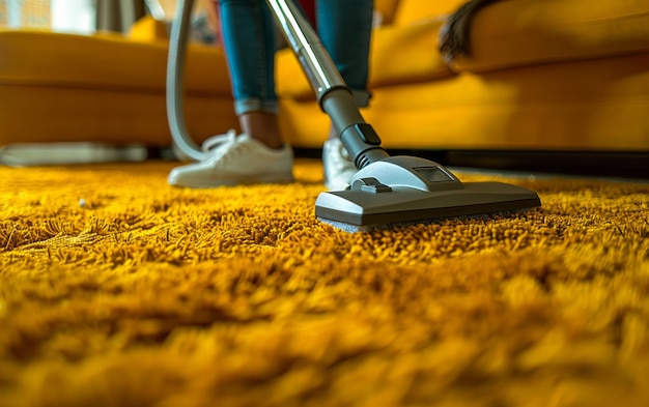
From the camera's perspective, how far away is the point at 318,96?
750 millimetres

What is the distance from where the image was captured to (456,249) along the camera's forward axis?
0.48 meters

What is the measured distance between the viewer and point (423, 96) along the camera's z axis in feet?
4.76

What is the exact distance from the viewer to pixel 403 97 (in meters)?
1.51

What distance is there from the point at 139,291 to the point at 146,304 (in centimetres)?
3

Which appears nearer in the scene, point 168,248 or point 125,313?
point 125,313

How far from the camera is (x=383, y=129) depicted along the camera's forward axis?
1.59 meters

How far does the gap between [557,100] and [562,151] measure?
0.85ft

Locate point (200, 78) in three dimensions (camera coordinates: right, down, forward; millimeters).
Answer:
(-473, -479, 1966)

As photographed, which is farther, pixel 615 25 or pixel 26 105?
pixel 26 105

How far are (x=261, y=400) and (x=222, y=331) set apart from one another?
0.07 metres

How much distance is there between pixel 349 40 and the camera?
3.06 feet

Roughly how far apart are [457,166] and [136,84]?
1.18 m

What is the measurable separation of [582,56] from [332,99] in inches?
25.6

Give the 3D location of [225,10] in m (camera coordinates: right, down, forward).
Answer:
(-0.20, -0.40, 1.06)

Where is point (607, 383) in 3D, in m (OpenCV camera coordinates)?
(0.14, 0.09, 0.25)

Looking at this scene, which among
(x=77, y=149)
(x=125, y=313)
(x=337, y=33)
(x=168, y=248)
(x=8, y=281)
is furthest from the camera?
(x=77, y=149)

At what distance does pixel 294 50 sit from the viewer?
0.78 meters

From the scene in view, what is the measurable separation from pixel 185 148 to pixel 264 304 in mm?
1049

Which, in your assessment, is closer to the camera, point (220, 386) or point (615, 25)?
point (220, 386)

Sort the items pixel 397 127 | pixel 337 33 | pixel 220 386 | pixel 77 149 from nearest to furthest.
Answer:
pixel 220 386, pixel 337 33, pixel 397 127, pixel 77 149

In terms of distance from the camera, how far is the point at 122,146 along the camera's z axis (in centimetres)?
263

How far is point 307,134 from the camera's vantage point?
6.30 ft
